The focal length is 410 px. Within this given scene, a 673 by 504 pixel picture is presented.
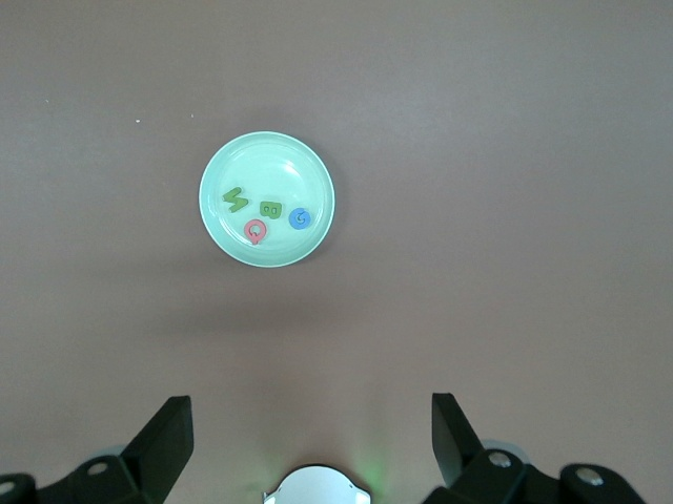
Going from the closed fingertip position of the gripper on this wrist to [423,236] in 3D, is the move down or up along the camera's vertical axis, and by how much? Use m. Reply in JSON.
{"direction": "up", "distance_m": 0.086}

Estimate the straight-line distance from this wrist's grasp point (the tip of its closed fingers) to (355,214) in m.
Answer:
0.477

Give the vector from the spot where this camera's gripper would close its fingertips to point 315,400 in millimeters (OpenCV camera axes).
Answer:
(-28, 188, 519)

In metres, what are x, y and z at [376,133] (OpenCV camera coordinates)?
(0.056, -0.177, 0.601)

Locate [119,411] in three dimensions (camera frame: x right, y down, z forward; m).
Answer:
(-0.374, 0.269, 0.688)

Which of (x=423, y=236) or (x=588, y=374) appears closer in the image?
(x=423, y=236)

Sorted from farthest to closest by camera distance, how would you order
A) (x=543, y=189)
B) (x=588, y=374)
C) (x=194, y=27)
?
(x=588, y=374) → (x=543, y=189) → (x=194, y=27)

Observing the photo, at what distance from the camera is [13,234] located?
63.1 centimetres

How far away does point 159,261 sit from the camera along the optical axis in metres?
0.638

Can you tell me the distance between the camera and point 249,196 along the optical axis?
61.5 cm

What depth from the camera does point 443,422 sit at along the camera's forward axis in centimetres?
13.1

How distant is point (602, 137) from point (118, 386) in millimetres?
864

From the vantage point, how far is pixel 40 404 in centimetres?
68.6

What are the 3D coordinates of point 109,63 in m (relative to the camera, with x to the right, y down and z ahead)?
(-0.331, -0.275, 0.583)

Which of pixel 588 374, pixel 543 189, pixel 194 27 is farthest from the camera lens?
pixel 588 374

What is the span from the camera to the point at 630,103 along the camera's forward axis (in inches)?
23.23

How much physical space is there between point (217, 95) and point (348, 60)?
0.647ft

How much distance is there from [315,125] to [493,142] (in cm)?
26.5

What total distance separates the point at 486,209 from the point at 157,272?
1.715ft

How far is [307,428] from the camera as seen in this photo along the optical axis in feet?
2.275

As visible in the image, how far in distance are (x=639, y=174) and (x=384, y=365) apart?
1.613 feet

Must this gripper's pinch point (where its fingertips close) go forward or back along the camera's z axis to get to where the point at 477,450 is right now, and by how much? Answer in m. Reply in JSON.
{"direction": "back", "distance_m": 0.052}

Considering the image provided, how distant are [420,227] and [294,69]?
296 millimetres

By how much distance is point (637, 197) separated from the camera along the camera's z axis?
617 mm

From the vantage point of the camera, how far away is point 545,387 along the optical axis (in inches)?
26.71
